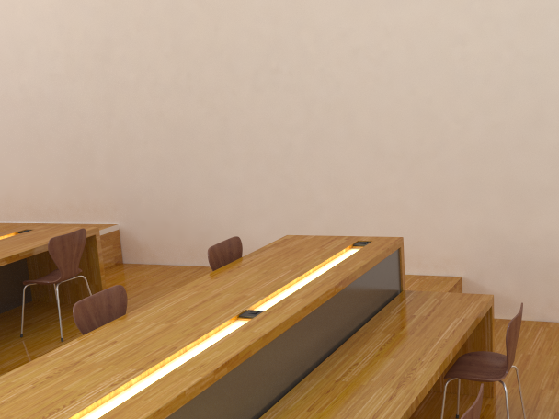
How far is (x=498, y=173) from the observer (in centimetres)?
598

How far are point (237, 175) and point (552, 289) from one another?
2.64m

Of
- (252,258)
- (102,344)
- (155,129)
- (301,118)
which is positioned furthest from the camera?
(155,129)

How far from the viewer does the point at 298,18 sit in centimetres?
641

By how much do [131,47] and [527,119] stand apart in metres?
3.36

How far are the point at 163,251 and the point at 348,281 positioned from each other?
3.58m

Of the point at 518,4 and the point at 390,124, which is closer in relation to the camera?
the point at 518,4

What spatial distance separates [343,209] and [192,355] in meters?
3.58

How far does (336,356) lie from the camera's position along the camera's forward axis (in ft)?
12.5

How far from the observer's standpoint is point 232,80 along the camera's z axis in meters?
6.75

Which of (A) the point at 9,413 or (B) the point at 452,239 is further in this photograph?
(B) the point at 452,239

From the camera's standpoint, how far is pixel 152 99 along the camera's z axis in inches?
280

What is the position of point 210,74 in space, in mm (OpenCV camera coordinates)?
(-580, -1116, 6830)

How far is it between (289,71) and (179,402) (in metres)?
4.26

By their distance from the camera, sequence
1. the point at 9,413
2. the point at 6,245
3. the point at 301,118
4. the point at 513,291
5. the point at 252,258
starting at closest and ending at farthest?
1. the point at 9,413
2. the point at 252,258
3. the point at 6,245
4. the point at 513,291
5. the point at 301,118

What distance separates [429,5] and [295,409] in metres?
3.68

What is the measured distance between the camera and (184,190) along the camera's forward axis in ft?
23.4

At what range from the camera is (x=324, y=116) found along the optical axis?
6.47 m

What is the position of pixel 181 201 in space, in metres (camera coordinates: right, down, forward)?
(-0.87, -0.07, 7.18)

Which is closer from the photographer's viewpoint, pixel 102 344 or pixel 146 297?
pixel 102 344

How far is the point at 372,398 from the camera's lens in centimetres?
330

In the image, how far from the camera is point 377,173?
6360mm

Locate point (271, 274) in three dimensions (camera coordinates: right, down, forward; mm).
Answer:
(-41, 335, 4197)
